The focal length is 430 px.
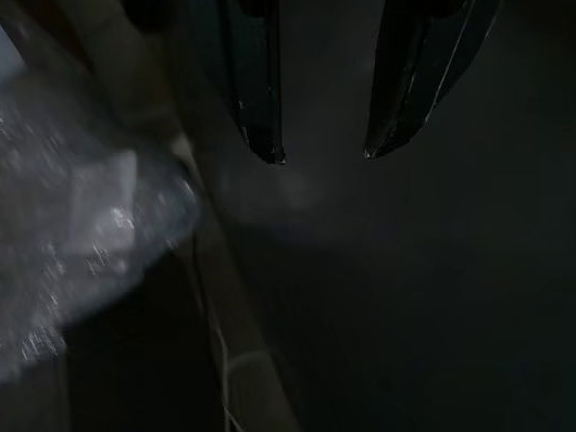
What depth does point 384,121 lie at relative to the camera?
3.83 inches

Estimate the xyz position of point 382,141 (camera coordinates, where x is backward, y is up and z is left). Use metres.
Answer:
(-0.103, 0.018, -0.023)

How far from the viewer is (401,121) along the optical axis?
92mm

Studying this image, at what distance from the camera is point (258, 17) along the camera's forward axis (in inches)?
2.76

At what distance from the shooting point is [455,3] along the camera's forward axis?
0.217 ft

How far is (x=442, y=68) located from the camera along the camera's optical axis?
0.255ft

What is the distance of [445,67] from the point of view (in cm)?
7.8

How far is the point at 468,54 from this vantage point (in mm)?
76

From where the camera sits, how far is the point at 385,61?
0.298ft

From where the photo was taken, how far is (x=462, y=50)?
7.5 cm
